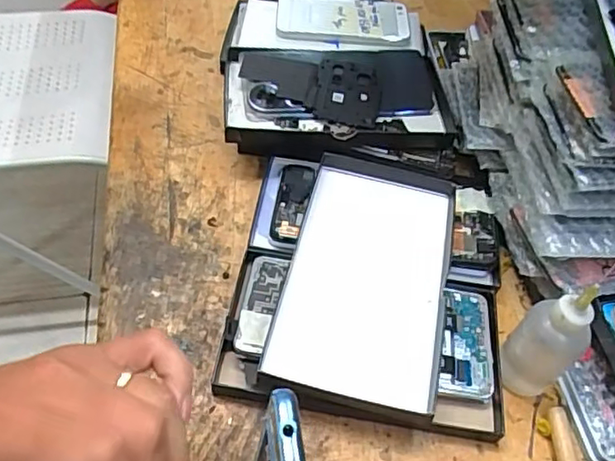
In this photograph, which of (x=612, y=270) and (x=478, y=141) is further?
(x=478, y=141)

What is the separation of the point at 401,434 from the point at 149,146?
286 millimetres

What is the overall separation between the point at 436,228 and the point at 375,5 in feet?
0.70

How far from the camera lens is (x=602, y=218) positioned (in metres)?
0.36

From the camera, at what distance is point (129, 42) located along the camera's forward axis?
536mm

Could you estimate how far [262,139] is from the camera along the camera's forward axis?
43.7 cm

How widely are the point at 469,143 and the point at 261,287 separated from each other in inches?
7.30

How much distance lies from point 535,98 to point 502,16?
0.271 feet

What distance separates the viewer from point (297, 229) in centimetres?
41.4

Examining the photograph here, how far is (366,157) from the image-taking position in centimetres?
43.9

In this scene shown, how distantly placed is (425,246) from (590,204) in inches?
8.30

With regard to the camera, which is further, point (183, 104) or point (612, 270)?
point (183, 104)

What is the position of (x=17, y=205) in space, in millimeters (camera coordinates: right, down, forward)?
(-609, -53, 1244)

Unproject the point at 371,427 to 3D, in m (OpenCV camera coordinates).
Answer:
(0.038, 0.117, 0.353)

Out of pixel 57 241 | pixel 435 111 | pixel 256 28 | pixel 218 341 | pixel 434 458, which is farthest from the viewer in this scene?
pixel 57 241

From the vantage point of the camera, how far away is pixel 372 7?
532 mm

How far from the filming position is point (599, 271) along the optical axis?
0.36 metres

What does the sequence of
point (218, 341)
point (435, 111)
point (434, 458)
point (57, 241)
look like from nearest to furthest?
1. point (434, 458)
2. point (218, 341)
3. point (435, 111)
4. point (57, 241)

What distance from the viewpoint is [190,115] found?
0.49 metres

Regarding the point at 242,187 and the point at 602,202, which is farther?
the point at 242,187

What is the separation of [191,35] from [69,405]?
16.24 inches

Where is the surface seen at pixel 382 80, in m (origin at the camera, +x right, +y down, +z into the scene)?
(0.063, -0.125, 0.484)

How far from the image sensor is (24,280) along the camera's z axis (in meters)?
1.20
